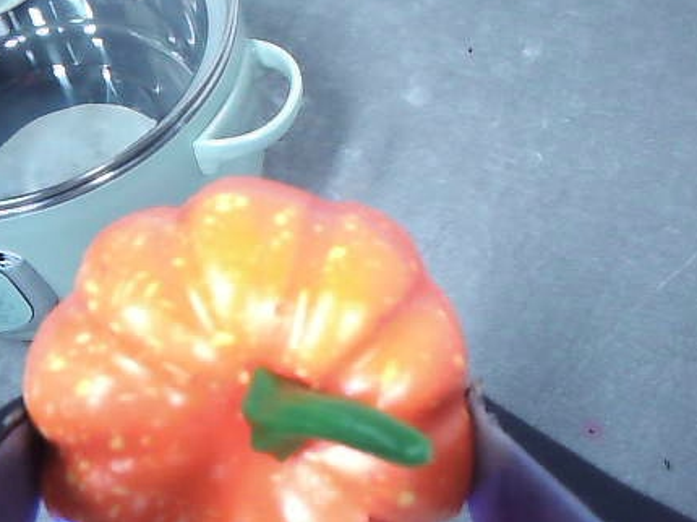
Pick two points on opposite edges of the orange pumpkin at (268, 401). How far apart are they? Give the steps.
True span ≈ 6.4 cm
Endpoints: (29, 415), (465, 390)
Span in the image = √((465 - 29)² + (415 - 390)²) = 437 px
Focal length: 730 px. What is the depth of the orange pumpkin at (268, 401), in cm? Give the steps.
Distance = focal length · true span / span in the image = 730 · 6.4 / 437 = 10.7 cm
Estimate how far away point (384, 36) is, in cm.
53.8
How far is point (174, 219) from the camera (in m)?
0.116
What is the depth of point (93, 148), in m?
0.464
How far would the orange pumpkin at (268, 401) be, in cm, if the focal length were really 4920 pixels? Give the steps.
Distance = focal length · true span / span in the image = 4920 · 6.4 / 437 = 72.1 cm
